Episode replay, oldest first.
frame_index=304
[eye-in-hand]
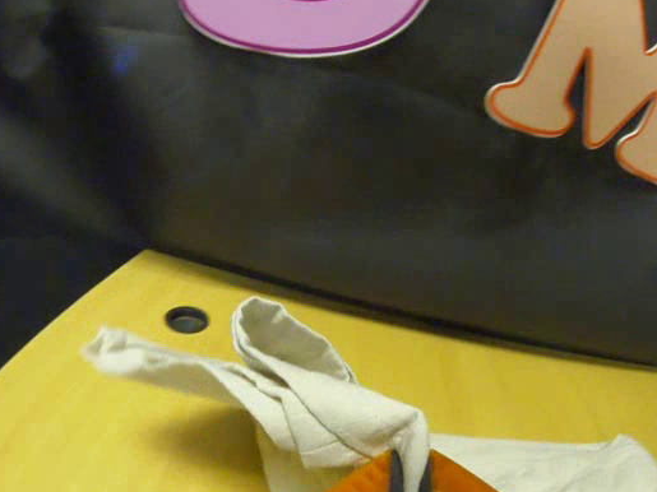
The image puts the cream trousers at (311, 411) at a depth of 6.2 inches.
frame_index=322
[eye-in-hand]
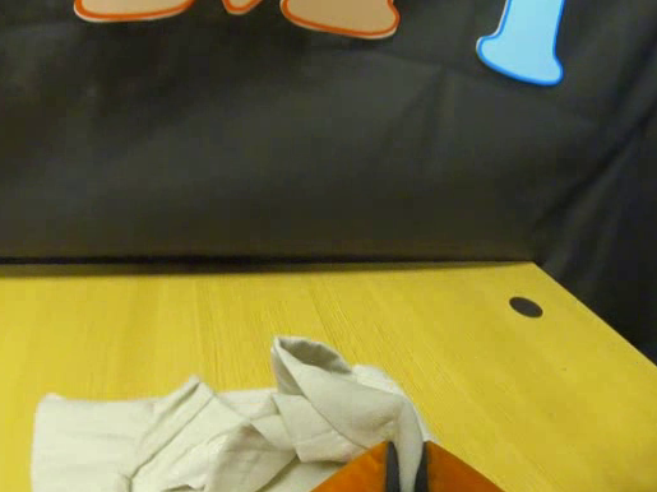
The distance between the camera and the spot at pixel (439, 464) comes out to 4.5 inches.
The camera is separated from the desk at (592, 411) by 12.6 inches.
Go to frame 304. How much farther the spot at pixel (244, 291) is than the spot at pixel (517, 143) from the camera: 4.9 inches.
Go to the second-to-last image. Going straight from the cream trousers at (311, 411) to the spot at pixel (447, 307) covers 14.9 inches.
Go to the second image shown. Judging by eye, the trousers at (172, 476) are 8.2 inches from the camera.
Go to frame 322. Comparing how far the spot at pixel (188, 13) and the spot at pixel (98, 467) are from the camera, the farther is the spot at pixel (188, 13).
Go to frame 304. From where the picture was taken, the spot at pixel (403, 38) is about 14.0 inches away.
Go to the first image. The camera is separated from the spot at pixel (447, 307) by 19.7 inches.
